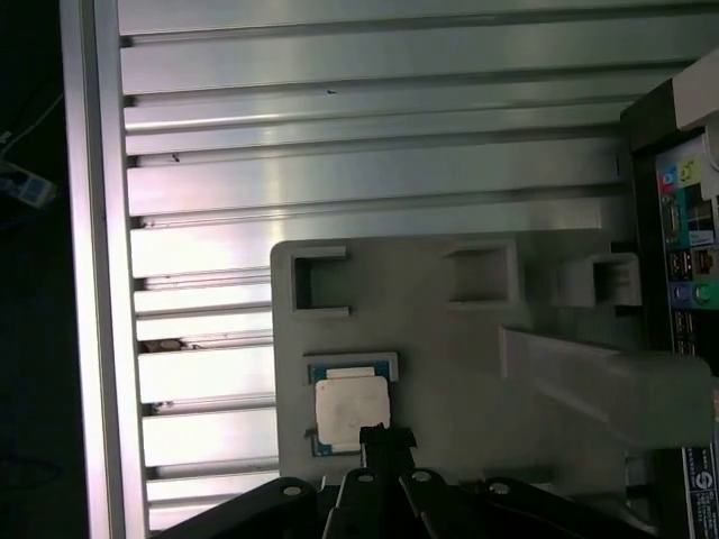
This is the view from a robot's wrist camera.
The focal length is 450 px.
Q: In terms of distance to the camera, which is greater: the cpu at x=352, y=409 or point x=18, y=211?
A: Point x=18, y=211.
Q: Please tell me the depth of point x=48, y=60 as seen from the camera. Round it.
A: 110 cm.
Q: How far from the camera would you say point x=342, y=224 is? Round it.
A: 28 cm.
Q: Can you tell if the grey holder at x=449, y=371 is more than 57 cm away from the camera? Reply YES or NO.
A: NO.
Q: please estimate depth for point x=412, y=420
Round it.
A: 28 cm.
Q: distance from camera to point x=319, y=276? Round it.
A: 28 cm.
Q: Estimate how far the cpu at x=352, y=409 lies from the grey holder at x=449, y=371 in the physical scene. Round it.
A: 7 cm.
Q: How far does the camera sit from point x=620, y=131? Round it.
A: 29 cm.
